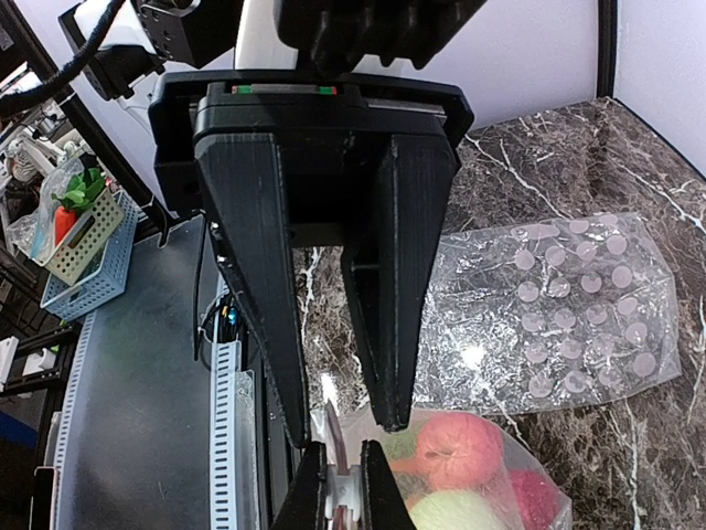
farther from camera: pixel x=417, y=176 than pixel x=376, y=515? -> Yes.
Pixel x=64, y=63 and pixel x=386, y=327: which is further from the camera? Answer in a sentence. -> It would be pixel x=64, y=63.
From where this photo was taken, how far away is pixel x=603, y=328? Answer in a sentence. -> Its depth is about 354 millimeters.
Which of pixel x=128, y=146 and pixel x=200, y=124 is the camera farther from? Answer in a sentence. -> That would be pixel x=128, y=146.
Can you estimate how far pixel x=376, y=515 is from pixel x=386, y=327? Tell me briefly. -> approx 47 millimeters
